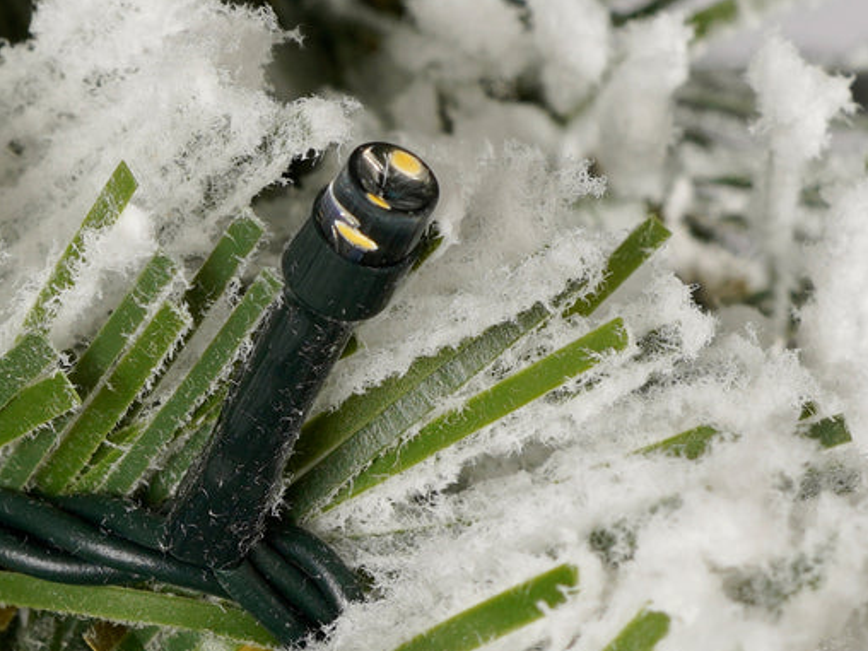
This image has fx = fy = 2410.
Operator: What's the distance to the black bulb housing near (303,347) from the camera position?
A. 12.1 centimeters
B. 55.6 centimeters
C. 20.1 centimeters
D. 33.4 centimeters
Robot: A
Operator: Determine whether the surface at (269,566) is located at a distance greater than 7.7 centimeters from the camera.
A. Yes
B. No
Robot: A
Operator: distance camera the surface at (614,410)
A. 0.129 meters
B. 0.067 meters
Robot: A
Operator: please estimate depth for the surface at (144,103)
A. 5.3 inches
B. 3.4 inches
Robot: A
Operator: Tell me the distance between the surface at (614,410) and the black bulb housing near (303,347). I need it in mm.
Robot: 19 millimeters.
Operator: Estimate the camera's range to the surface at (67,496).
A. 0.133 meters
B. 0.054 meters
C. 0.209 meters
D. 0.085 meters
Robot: A
